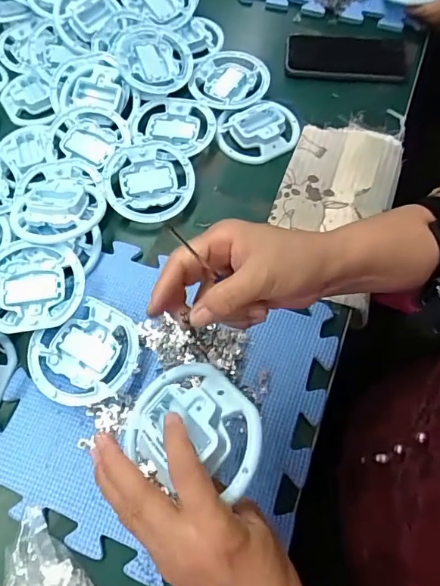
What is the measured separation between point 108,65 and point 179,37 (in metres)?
0.124

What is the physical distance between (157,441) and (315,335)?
0.217 m

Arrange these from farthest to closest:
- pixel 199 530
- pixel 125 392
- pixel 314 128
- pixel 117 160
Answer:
pixel 314 128, pixel 117 160, pixel 125 392, pixel 199 530

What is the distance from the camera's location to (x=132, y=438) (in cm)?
33.4

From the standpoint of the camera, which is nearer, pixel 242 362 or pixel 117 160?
pixel 242 362

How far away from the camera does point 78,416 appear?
0.419 metres

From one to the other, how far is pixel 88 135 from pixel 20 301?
0.242 metres

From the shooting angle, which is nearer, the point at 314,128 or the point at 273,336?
the point at 273,336

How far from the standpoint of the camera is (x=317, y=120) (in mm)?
601

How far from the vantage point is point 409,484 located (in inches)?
11.39

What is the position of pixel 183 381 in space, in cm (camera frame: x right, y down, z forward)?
(-2.9, 6.7, 34.5)

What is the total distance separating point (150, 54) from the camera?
1.957 ft

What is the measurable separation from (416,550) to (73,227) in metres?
0.388

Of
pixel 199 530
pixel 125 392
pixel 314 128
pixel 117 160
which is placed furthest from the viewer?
pixel 314 128

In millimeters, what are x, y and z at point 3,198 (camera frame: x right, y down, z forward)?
(-255, -110, 503)

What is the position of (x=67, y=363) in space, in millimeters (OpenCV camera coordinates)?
(-150, 69, 431)

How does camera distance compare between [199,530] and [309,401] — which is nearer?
[199,530]

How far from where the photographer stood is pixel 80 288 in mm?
447

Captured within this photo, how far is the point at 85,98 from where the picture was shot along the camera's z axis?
55.9cm

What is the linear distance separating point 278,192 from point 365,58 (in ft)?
0.856

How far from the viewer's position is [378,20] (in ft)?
2.243

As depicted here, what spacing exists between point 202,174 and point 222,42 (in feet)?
0.778

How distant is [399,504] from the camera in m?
0.297
